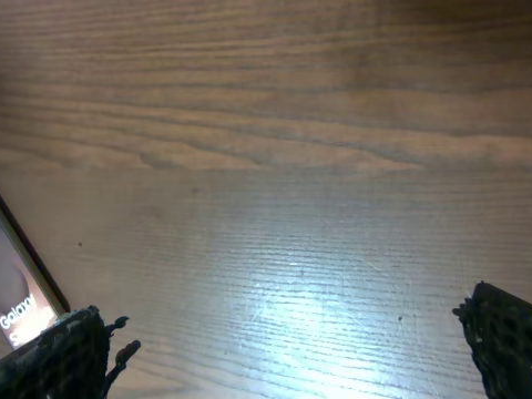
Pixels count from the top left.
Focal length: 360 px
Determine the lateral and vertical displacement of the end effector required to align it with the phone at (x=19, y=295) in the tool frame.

Left by 23.5 cm / down by 14.6 cm

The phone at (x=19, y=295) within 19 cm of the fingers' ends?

No

